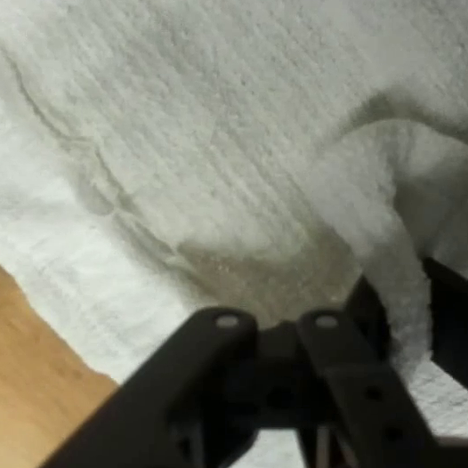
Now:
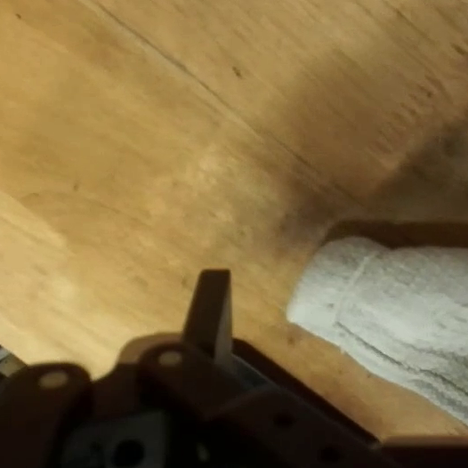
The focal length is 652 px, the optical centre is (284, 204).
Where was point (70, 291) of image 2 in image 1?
out of view
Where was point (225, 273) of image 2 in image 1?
on the gripper
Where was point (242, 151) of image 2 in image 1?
out of view
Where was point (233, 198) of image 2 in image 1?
out of view
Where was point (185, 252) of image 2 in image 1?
out of view
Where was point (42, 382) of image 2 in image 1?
on the gripper
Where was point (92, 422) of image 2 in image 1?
on the gripper
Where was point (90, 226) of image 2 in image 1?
out of view
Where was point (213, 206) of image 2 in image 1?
out of view
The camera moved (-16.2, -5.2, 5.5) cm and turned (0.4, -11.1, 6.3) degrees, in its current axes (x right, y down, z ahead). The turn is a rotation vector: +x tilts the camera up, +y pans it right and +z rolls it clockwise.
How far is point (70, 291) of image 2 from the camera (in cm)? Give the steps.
In image 1: out of view, so can't triangulate
Estimated depth ≈ 23.8 cm
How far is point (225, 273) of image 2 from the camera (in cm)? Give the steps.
In image 1: it moves with the camera, so can't triangulate
Estimated depth ≈ 15.3 cm
